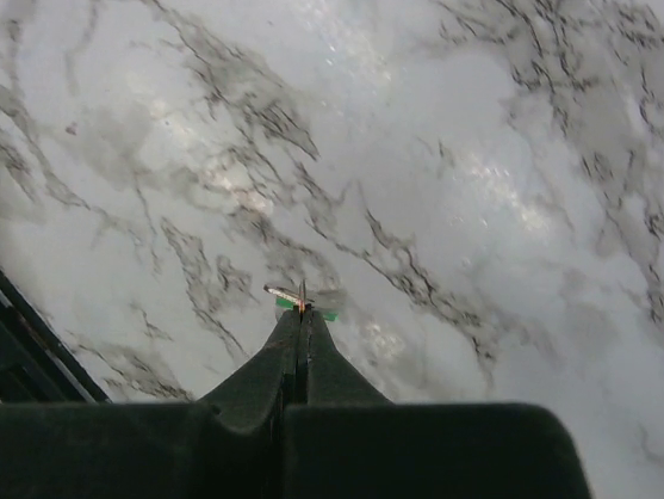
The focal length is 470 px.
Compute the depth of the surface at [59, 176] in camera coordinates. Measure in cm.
28.6
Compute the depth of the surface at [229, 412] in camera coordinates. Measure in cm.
7.2
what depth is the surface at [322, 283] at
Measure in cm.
26.1
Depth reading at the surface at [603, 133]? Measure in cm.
22.3
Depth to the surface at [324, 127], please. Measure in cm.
24.9
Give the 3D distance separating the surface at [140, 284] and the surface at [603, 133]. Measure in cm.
26.5
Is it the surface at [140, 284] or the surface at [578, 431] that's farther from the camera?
surface at [140, 284]
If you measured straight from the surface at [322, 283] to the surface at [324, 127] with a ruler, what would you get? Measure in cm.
8.4
